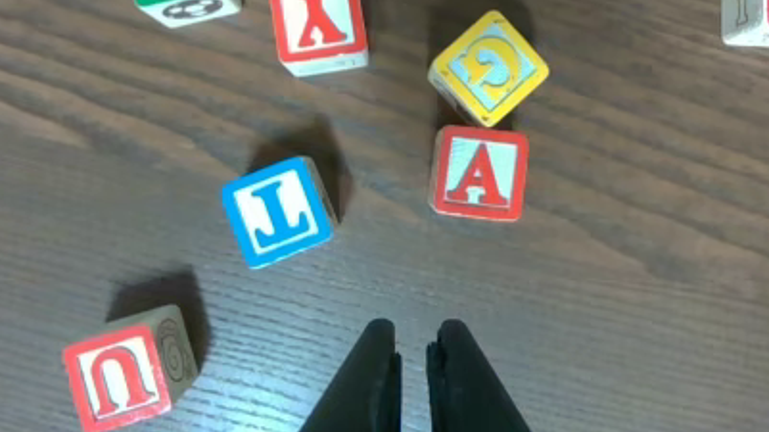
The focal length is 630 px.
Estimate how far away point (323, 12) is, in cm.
21.3
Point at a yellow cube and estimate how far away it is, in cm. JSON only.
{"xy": [486, 73], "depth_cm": 21.4}
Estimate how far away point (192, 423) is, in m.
0.234
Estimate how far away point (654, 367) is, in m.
0.241
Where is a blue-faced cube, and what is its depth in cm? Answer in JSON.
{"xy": [277, 202], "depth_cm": 20.9}
